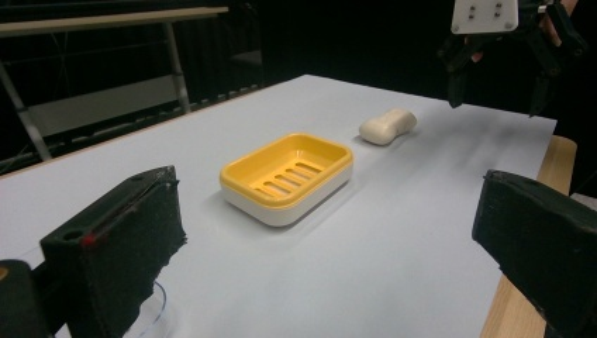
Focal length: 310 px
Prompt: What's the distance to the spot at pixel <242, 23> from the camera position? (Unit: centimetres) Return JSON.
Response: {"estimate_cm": 241.4}

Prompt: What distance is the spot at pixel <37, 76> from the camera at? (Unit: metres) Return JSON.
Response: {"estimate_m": 1.655}

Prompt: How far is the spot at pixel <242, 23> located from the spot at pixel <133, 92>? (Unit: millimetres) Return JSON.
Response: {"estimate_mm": 1089}

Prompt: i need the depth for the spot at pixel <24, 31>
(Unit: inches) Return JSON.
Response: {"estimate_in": 46.5}

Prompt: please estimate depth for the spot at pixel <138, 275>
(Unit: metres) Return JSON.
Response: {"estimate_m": 0.072}

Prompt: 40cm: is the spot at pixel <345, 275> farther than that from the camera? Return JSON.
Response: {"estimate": false}

